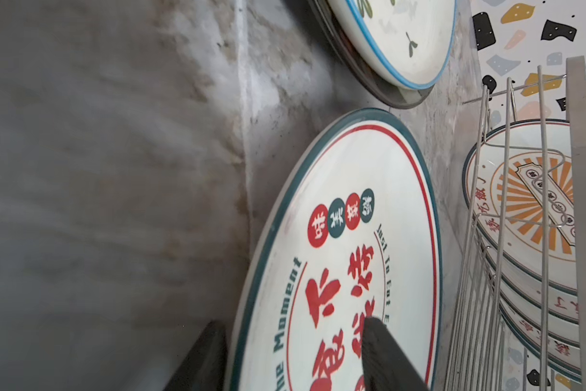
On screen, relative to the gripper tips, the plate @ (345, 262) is higher.
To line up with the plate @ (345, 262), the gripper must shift right.
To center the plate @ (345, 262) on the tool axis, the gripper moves 3 cm to the right and 3 cm down.
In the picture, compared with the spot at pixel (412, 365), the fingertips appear higher.
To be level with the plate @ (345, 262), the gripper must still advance 6 cm.
